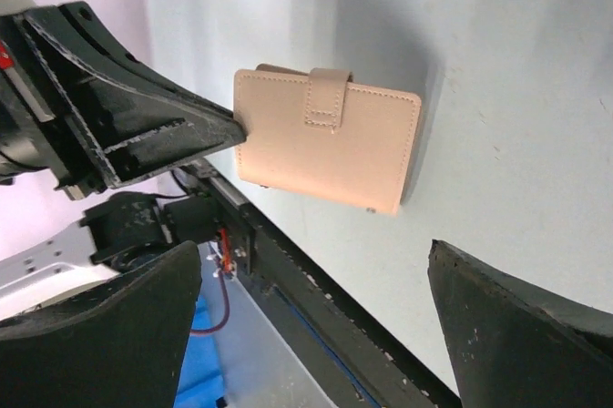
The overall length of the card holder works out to 104 mm.
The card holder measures 73 mm across.
